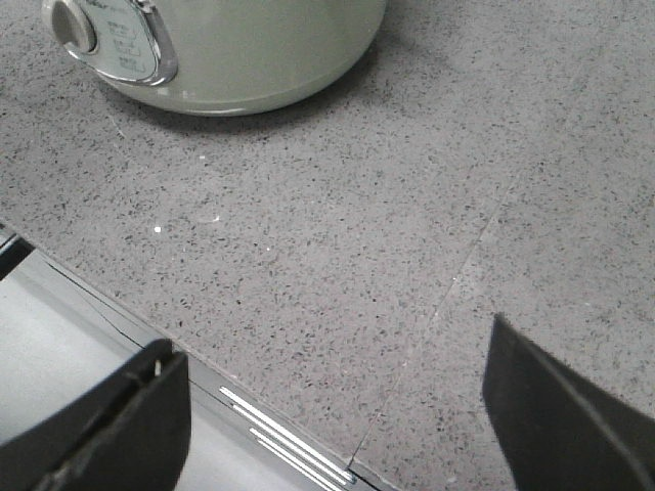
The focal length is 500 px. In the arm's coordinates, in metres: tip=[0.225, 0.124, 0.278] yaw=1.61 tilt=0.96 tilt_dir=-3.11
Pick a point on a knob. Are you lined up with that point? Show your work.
Knob: at (67, 20)
Spot straight below the gripper: (338, 484)
Offset right in the picture ~ -0.152 m
Offset up in the picture ~ 0.233 m
Picture right, in the arm's axes = (cos(yaw), sin(yaw)) = (cos(1.61), sin(1.61)) = (-0.039, 0.999)
Picture up, in the arm's axes = (-sin(yaw), cos(yaw)) = (-0.999, -0.039)
Move = offset right * picture right + offset up * picture up = -0.152 * (-0.039, 0.999) + 0.233 * (-0.999, -0.039) = (-0.227, -0.161) m
New position = tip + move = (0.225, 0.124) + (-0.227, -0.161) = (-0.002, -0.037) m
Length of the move = sqrt((-0.227)**2 + (-0.161)**2) = 0.278 m
Lined up (within 0.02 m)? 0.278 >= 0.02, so no
